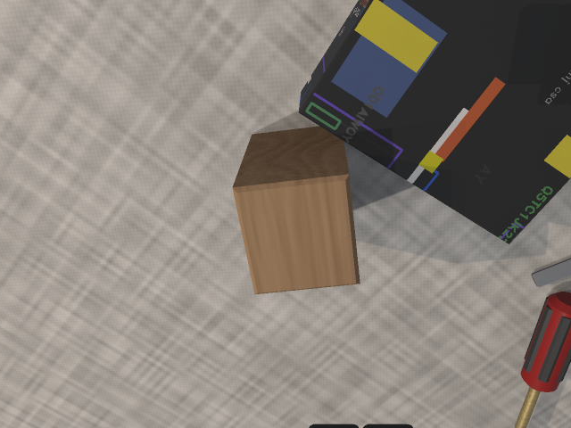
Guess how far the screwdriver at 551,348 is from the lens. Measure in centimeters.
25.3 centimeters
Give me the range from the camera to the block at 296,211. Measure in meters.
0.178 meters
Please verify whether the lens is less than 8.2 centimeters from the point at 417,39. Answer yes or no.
no
